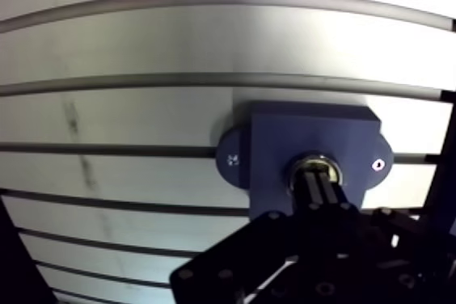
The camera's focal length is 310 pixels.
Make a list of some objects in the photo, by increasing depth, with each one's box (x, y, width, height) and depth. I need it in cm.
blue mounting block: [216, 101, 178, 118], 17.7 cm
metal bolt: [227, 154, 12, 13], 19.3 cm
metal bolt: [372, 158, 14, 13], 19.7 cm

